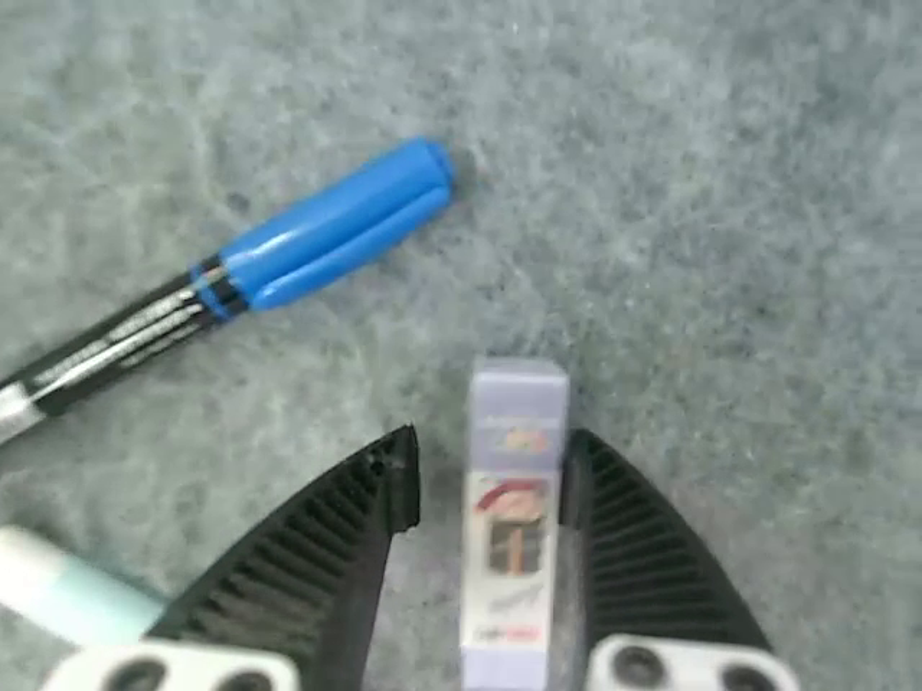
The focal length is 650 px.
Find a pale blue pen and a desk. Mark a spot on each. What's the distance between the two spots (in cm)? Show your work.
Pale blue pen: pixel (58, 582), depth ≈ 12.3 cm
Desk: pixel (722, 187), depth ≈ 12.5 cm
Gap in the image plane ≈ 14.7 cm
Depth gap = 12.5 − 12.3 = 0.2 cm
Straight-line distance = √(gap in the image plane² + depth gap²) = √(14.7² + 0.2²) = 14.7 cm
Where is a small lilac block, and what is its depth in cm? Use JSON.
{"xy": [515, 517], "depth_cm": 12.1}
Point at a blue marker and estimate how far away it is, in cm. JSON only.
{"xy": [218, 288], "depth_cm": 11.3}
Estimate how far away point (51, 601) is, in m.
0.123
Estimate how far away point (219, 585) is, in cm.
8.8
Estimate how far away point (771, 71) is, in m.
0.123
